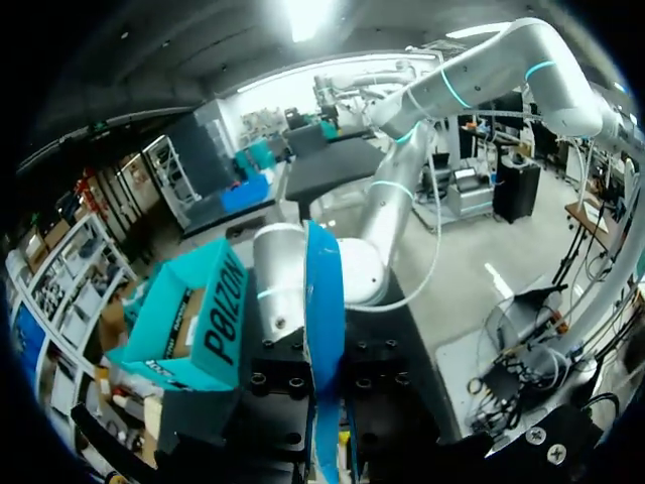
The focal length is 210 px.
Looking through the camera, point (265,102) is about 3.66 m away.
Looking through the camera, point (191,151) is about 1.39 m away.
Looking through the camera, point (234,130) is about 3.96 m away.
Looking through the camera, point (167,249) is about 2.89 m away.
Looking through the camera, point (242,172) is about 1.71 m away.
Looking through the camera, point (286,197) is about 1.19 m away.
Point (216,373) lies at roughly 0.32 m from the camera.
